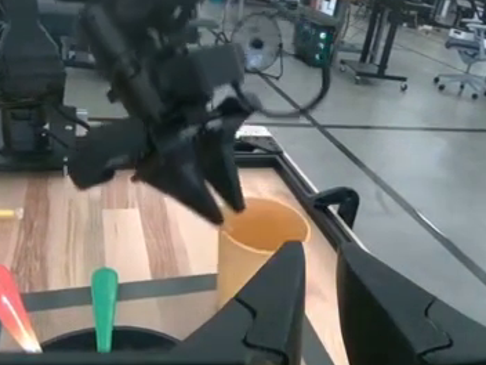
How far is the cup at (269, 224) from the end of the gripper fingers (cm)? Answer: roughly 31.4cm
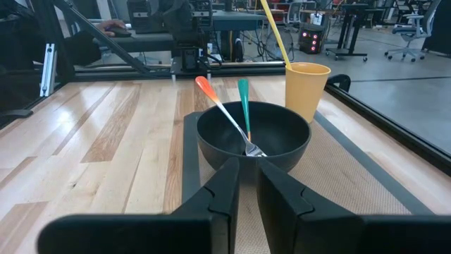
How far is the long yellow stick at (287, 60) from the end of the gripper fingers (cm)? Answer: roughly 34.6cm
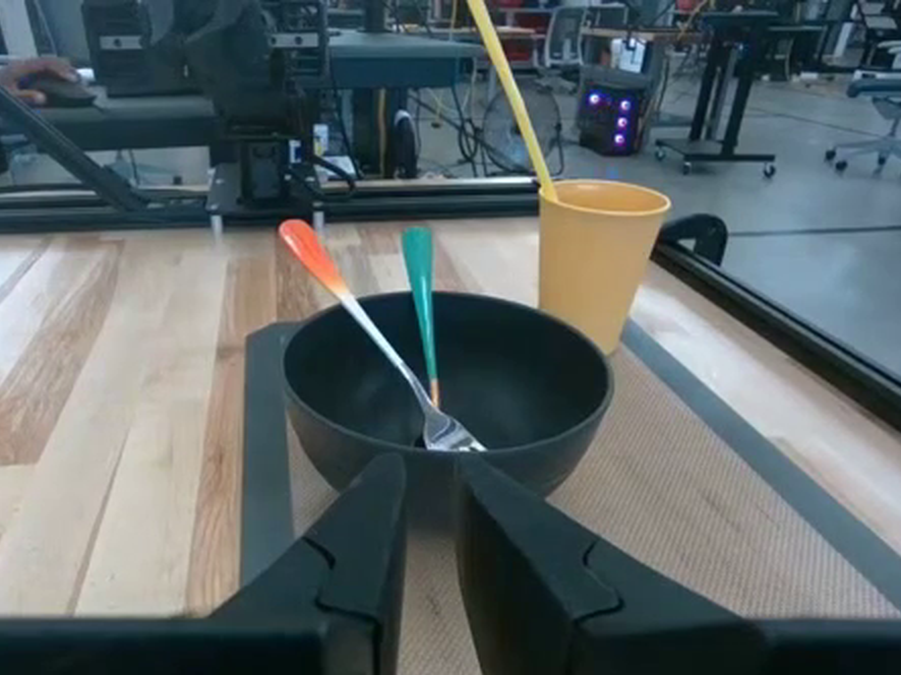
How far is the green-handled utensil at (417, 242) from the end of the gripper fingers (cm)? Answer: roughly 26.9cm
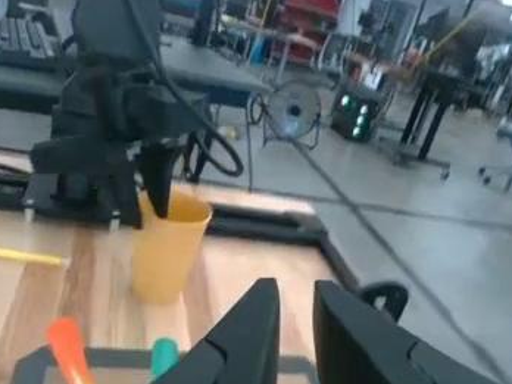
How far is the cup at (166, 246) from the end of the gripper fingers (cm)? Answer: roughly 39.1cm
